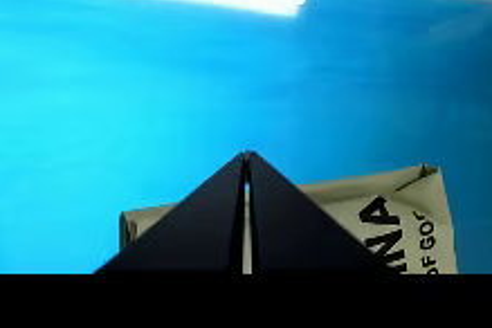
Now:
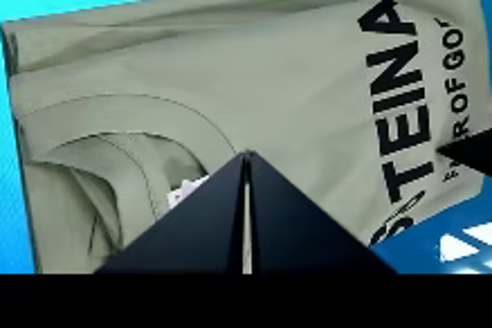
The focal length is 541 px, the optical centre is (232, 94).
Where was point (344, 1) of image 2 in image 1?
[343, 200]
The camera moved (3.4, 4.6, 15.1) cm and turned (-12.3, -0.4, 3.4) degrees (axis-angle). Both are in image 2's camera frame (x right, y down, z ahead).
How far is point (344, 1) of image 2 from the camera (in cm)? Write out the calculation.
Same point in image 1: (343, 200)
Lens distortion: small
With the camera's turn undone = (343, 200) rotated by (12.3, 0.4, -3.4) degrees = (348, 76)
Disparity in y = 76 - 1 = 75 px
Pixels from centre = 76 - 94 = -18 px
Depth = (focal length * move down - pixels from centre * move ahead) / disparity = (541 * 4.6 - (-18) * 15.1) / 75 = (2488.6 - (-271.8)) / 75 = 2760.4 / 75 = 36.8 cm
